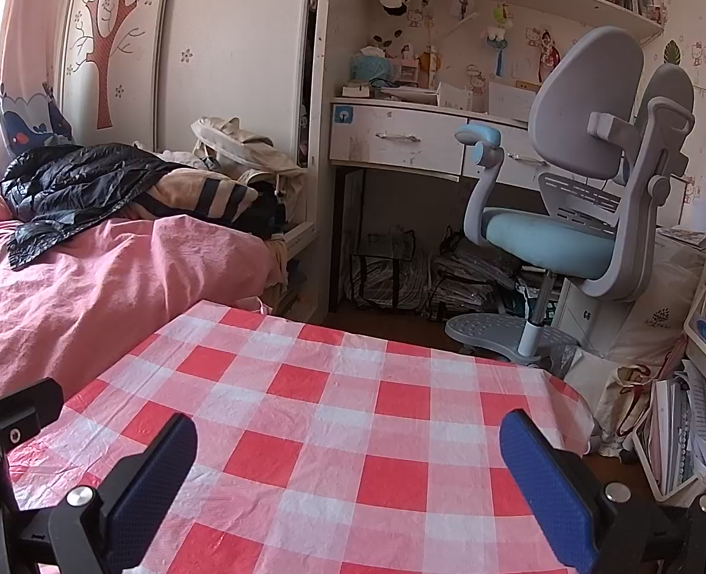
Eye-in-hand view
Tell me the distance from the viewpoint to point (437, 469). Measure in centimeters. ~29.0 centimeters
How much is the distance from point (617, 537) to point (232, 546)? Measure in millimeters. ~247 millimeters
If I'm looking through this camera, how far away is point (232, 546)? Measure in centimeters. ~20.6 centimeters
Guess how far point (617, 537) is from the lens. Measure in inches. ~1.9 inches
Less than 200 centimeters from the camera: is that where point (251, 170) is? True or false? True
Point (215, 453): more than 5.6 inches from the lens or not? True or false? True
